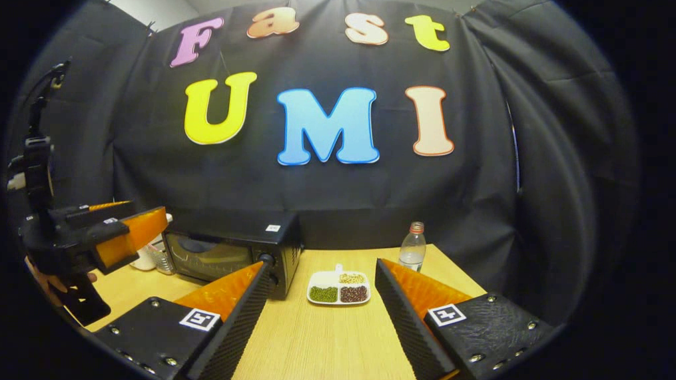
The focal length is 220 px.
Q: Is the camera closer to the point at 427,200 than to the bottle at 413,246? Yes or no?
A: No
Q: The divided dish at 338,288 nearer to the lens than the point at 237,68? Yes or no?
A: Yes
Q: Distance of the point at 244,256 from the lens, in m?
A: Approx. 0.410 m
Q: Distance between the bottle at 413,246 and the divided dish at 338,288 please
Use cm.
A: Approx. 21.7 cm
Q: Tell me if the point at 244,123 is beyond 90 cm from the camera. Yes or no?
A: No
